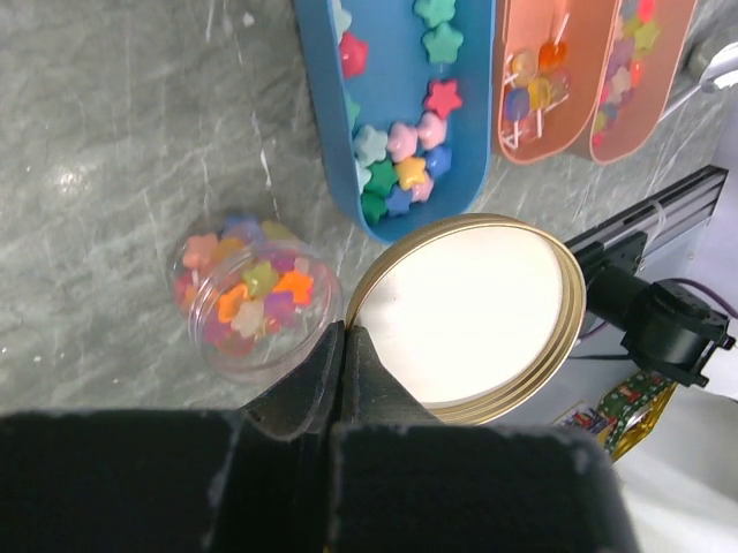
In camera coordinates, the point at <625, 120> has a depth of 40.0cm.
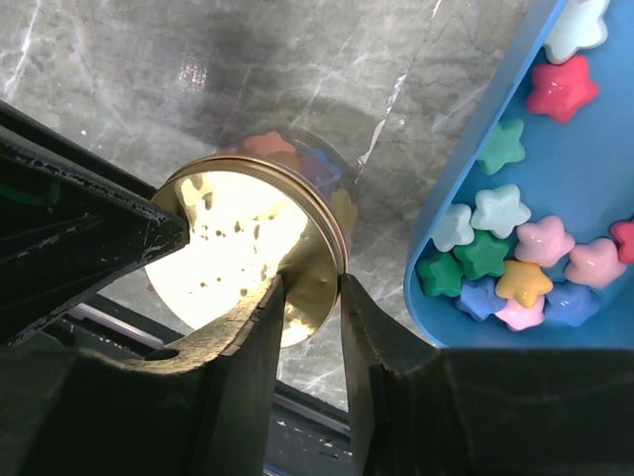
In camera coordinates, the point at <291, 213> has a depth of 13.5cm.
